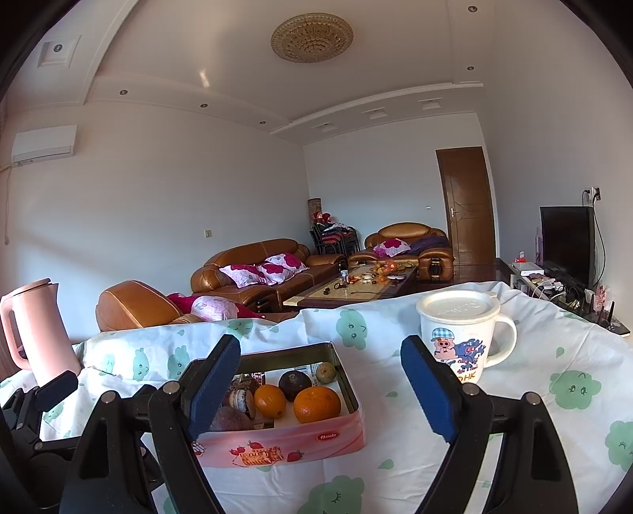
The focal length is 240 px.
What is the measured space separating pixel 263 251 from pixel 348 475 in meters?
3.236

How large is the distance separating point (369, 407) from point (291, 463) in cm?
10.3

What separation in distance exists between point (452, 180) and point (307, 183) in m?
2.844

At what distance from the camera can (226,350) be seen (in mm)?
94

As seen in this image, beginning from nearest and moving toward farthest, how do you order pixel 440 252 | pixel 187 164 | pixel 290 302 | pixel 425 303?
pixel 425 303
pixel 290 302
pixel 187 164
pixel 440 252

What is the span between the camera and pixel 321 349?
0.314 metres

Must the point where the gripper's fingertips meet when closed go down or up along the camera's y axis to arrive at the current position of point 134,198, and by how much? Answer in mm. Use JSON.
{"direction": "up", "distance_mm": 808}

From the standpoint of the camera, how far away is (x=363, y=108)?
3211mm

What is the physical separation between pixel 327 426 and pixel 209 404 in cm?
12.7

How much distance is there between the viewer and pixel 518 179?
7.098 feet

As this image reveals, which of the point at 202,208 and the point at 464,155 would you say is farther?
the point at 464,155

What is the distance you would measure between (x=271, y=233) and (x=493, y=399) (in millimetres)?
3879

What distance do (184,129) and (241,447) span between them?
338.9 cm

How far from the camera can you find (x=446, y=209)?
146.64 inches

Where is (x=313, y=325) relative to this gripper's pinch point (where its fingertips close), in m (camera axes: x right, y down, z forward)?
(-0.010, 0.042, 0.226)

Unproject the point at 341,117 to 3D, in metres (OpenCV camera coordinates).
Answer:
(0.373, -2.601, 3.469)

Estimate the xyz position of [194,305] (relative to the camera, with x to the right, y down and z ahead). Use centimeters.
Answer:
(-77.9, 20.8, 136.1)

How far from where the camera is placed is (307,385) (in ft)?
0.857

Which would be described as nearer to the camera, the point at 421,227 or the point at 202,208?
the point at 202,208

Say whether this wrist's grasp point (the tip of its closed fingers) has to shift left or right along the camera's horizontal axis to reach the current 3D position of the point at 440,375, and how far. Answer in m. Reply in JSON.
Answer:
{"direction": "right", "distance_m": 0.044}

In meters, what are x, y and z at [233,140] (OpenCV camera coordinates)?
(-1.283, -1.968, 3.097)

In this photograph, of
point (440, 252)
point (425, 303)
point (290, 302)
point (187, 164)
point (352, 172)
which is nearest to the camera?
point (425, 303)

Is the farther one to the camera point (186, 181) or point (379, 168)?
point (379, 168)

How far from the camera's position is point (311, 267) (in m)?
3.506

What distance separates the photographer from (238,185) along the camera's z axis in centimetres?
322.0

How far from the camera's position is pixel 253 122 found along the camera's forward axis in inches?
129.26

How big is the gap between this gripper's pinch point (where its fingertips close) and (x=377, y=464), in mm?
133
